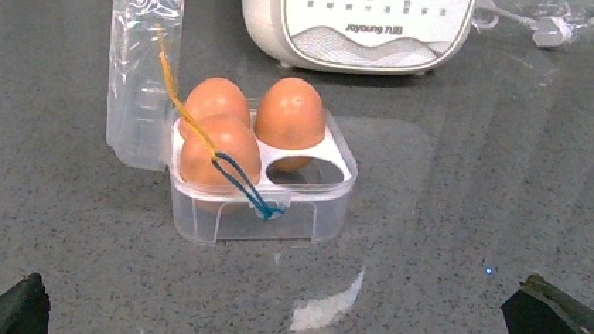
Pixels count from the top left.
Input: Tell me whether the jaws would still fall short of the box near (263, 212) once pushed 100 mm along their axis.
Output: Yes.
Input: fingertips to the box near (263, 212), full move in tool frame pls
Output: Right: 9 mm; down: 84 mm; forward: 153 mm.
